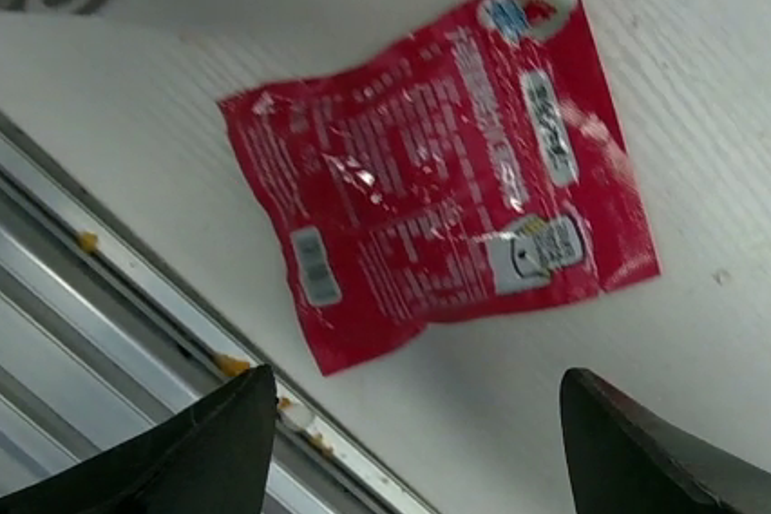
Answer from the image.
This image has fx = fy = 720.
finger-to-metal rail at pixel (x=49, y=326) gap	137 mm.
the sachet at pixel (x=437, y=163) lateral offset from jaws	Right: 5 mm.
the sachet at pixel (x=437, y=163) offset from fingertips along pointing direction	69 mm.
